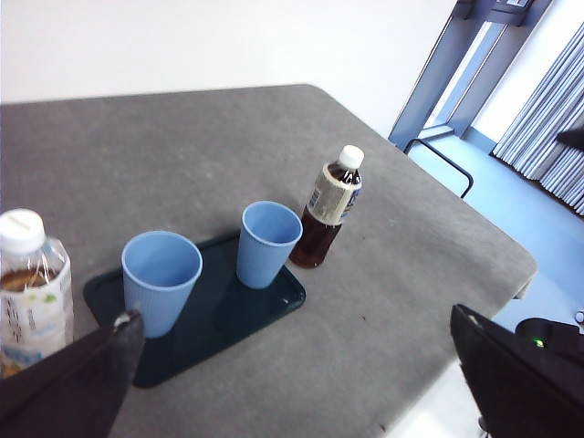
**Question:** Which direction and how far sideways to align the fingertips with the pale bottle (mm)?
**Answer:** 204mm to the left

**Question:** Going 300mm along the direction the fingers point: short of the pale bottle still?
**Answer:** no

